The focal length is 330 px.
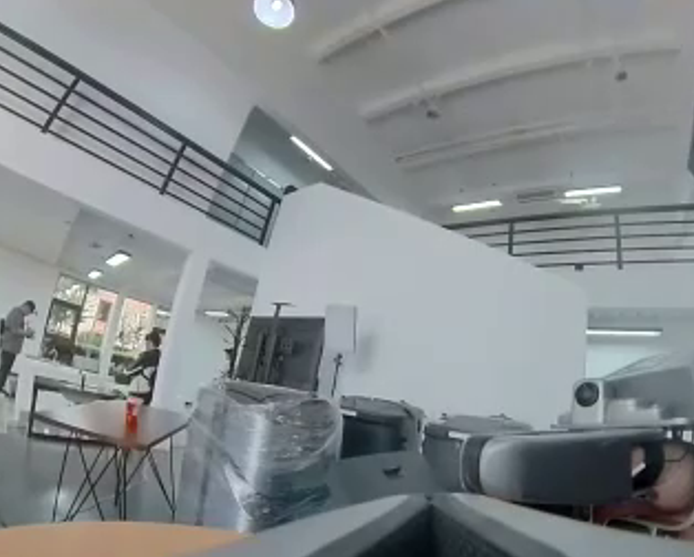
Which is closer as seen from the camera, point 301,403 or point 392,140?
point 301,403

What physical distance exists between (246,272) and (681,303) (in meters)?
6.224

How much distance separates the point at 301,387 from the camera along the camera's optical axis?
3374 mm

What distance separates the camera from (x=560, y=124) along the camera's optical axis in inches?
226.40

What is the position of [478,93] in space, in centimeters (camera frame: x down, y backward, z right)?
(-387.1, -607.6, 249.3)

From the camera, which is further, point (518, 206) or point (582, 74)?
point (518, 206)

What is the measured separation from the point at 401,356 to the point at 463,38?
574.3cm

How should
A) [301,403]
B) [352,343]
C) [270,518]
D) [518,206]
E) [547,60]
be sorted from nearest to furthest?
[270,518] → [301,403] → [352,343] → [547,60] → [518,206]

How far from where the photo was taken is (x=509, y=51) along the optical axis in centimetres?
508.2

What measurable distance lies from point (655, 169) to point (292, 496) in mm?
8989

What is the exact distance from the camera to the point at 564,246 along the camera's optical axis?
14.976ft

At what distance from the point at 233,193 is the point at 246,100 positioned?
1.648 metres

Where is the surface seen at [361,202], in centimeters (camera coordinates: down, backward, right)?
(-103.7, -453.5, 17.6)

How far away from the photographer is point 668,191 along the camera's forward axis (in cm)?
562.5

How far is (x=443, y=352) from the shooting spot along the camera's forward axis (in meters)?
3.010

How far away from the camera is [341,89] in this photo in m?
7.122

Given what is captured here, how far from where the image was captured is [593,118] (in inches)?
207.95

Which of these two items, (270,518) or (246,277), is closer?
(270,518)

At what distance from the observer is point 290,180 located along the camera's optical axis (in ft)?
29.665

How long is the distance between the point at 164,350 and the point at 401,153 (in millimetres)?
6871

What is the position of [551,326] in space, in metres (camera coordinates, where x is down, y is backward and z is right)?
(0.386, -2.459, 1.734)

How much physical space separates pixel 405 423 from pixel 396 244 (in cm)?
224.3

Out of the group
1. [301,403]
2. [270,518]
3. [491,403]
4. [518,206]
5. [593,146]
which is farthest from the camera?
[518,206]
